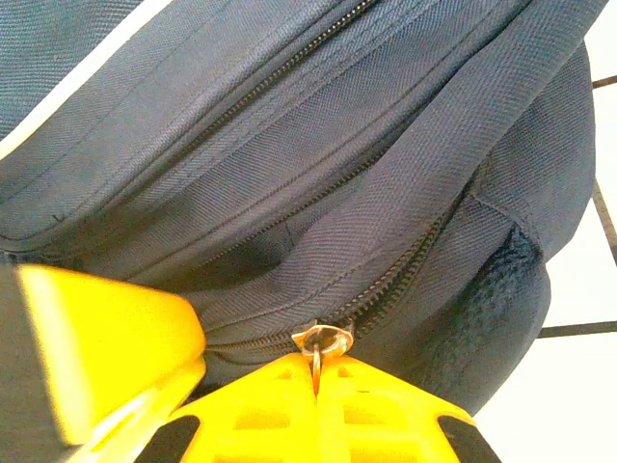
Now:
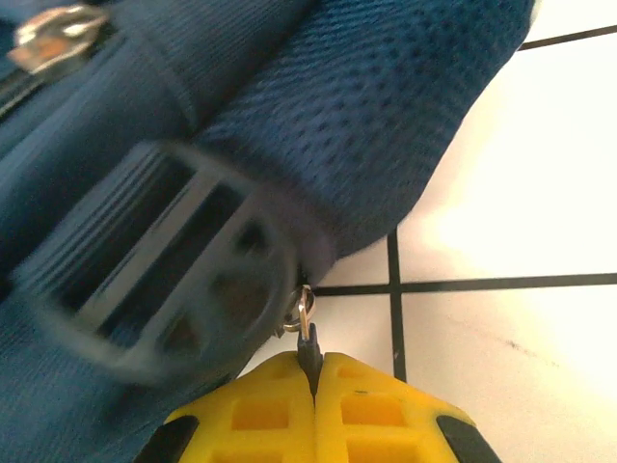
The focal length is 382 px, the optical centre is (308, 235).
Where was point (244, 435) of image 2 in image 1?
on the gripper
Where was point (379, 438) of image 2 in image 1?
on the gripper
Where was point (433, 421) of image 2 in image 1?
on the gripper
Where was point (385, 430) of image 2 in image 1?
on the gripper
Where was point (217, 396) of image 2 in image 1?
on the gripper
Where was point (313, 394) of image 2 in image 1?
on the gripper
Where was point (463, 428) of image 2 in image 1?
on the gripper
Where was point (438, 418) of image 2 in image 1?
on the gripper
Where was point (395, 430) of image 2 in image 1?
on the gripper
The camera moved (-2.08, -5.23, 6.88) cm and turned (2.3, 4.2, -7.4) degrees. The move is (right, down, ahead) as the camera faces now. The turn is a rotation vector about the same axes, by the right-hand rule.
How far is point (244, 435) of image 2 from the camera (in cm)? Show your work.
In image 1: it moves with the camera, so can't triangulate
Depth ≈ 5.8 cm
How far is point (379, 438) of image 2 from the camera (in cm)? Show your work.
In image 1: it moves with the camera, so can't triangulate
Depth ≈ 5.7 cm
